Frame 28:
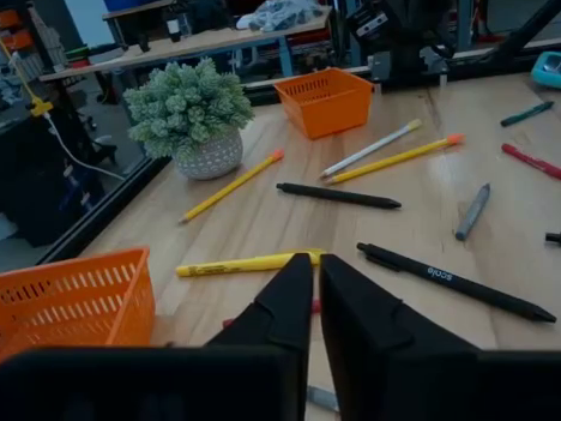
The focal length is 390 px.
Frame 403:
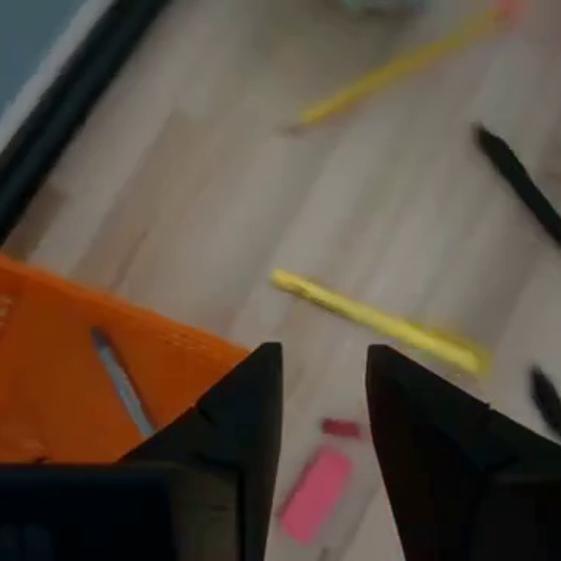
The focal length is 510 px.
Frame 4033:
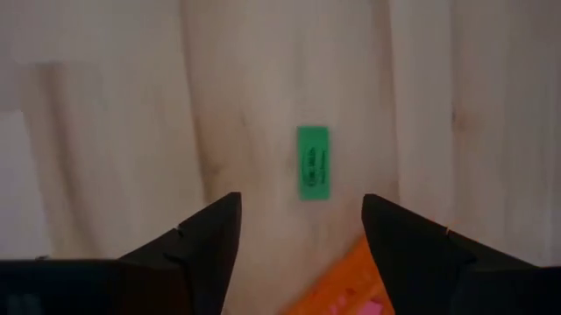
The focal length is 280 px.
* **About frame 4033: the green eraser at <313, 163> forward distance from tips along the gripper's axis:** 3.4 in
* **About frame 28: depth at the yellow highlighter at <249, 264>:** 13.2 in
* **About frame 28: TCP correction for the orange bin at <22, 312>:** left by 8.8 in, down by 5.1 in
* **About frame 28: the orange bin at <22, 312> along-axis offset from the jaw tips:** 6.5 in
